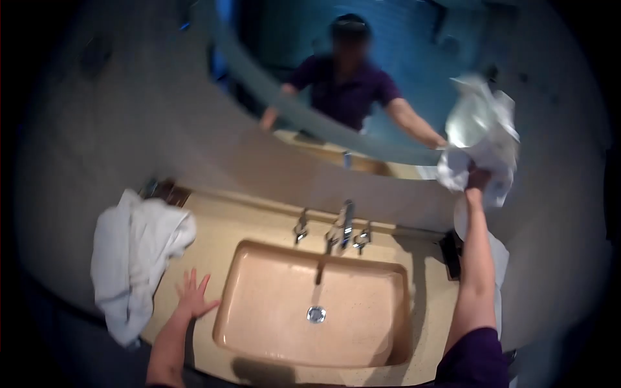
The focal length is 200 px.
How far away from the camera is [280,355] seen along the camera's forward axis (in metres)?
0.439

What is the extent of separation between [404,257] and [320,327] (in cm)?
37.0

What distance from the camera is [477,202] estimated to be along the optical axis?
12.86 inches

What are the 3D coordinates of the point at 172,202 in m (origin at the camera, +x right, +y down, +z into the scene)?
(-0.524, 0.027, 0.583)

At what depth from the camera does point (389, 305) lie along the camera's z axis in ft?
1.980

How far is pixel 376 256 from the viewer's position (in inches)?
24.28

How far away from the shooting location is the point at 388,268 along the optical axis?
0.702 metres

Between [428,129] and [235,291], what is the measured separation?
2.696ft

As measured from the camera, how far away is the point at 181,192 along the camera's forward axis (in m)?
0.582

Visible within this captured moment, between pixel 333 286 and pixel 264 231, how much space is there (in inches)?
11.85

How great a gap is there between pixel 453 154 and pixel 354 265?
1.697ft

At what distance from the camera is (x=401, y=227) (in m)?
0.664

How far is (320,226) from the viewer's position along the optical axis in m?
0.656

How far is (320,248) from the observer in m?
0.611

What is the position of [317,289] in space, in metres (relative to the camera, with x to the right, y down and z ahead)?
(0.002, 0.324, 0.625)

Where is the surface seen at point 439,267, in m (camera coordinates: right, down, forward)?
(0.465, 0.277, 0.614)

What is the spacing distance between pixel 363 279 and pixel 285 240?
323mm
